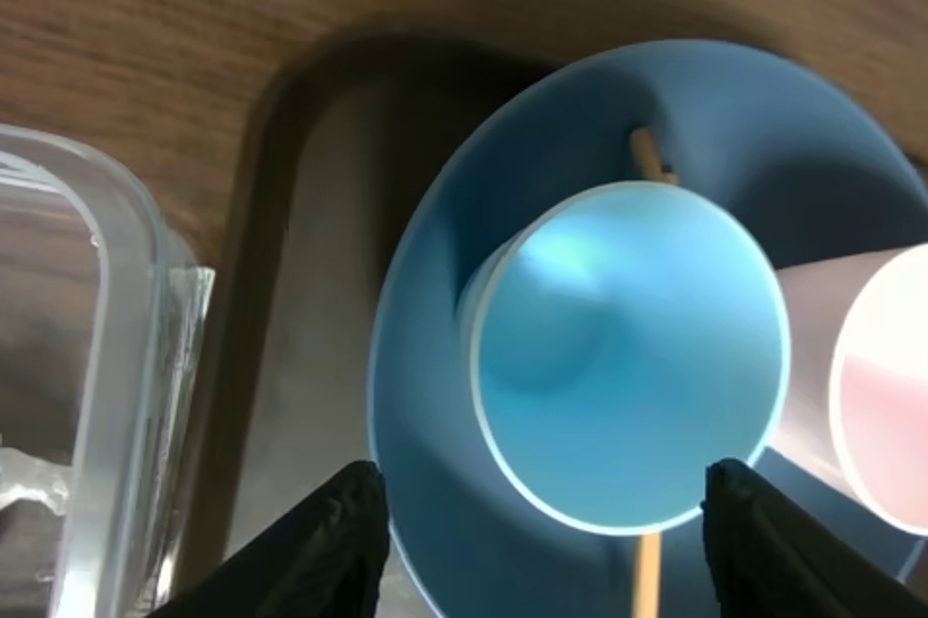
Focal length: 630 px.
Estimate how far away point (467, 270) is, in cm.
19.9
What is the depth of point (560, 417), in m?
0.202
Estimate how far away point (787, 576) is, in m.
0.065
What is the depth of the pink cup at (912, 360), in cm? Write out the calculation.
Physical span ≈ 7.4 cm
Opposite edges: (907, 531), (917, 246)
Span in pixels = √((917 − 907)² + (531 − 246)²) = 285 px
Distance from the camera = focal length × physical span ÷ span in pixels = 630 × 7.4 ÷ 285 = 16.4 cm
